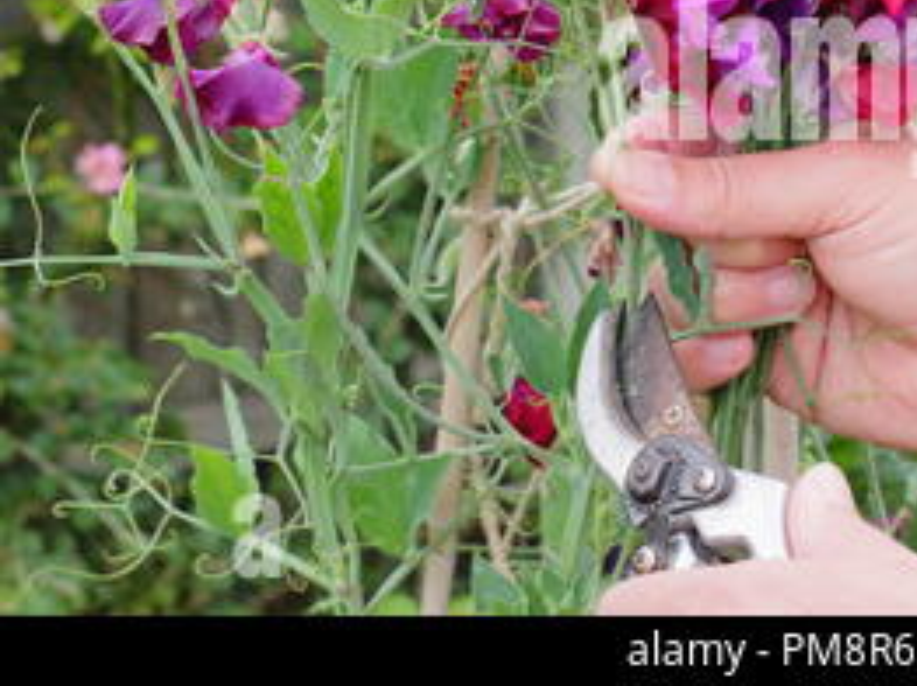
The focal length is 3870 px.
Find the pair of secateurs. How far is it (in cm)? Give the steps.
Pixel: (670, 453)
Edge pixels: (596, 320), (729, 561)
Apparent span = √((729 − 596)² + (561 − 320)²) = 275 px
Actual span ≈ 9.6 cm
Depth = focal length × actual span ÷ apparent span = 3870 × 9.6 ÷ 275 = 135.1 cm
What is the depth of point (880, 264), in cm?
147.2
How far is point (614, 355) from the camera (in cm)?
137.6
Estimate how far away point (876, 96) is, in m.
1.338
